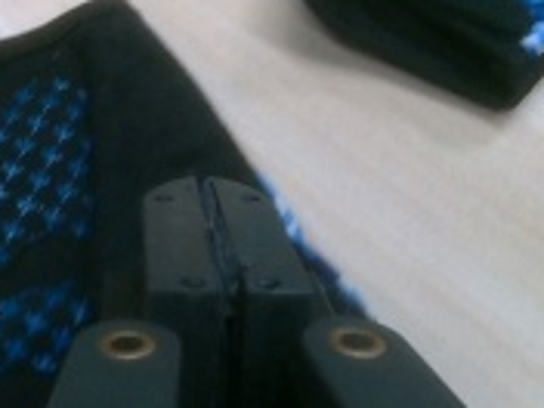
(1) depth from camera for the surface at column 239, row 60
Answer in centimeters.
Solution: 18.3 centimeters
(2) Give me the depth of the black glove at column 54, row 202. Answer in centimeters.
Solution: 13.9 centimeters
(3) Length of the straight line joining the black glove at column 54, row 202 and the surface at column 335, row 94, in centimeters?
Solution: 8.1 centimeters
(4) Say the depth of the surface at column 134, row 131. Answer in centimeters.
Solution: 15.0 centimeters
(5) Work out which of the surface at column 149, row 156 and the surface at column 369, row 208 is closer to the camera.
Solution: the surface at column 149, row 156
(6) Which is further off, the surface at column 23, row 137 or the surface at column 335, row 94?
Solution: the surface at column 335, row 94
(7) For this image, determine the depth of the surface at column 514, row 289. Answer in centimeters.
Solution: 16.5 centimeters
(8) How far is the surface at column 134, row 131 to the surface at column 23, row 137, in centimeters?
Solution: 2.8 centimeters
